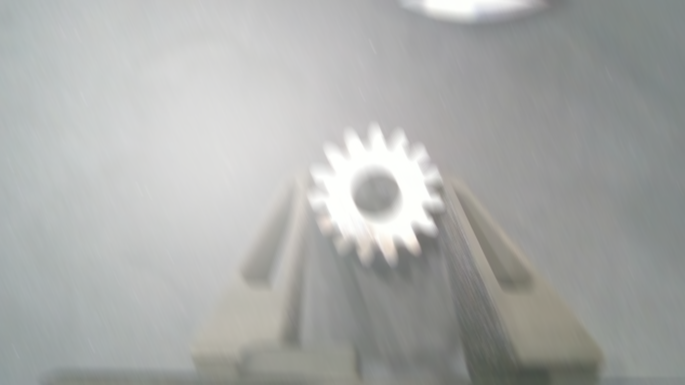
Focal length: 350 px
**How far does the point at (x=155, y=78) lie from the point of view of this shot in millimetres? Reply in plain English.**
The point at (x=155, y=78) lies at roughly 139mm from the camera.

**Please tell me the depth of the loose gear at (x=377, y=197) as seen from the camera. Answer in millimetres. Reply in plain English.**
From the viewpoint of this photo, the loose gear at (x=377, y=197) is 127mm away.

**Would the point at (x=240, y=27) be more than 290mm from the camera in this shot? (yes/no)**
no

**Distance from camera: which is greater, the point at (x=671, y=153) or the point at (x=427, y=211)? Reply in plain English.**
In terms of distance to the camera, between the point at (x=671, y=153) and the point at (x=427, y=211) the larger belongs to the point at (x=671, y=153).

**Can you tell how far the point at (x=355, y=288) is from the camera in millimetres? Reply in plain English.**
The point at (x=355, y=288) sits 134mm from the camera.

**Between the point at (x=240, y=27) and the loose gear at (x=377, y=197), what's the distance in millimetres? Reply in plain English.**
The loose gear at (x=377, y=197) lies at a distance from the point at (x=240, y=27) of about 89mm.

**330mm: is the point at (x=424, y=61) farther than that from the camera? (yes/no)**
no

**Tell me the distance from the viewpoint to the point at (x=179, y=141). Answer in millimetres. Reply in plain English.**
The distance from the camera to the point at (x=179, y=141) is 137mm.

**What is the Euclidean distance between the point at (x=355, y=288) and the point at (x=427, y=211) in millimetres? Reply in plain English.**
A straight line from the point at (x=355, y=288) to the point at (x=427, y=211) would be 41mm long.

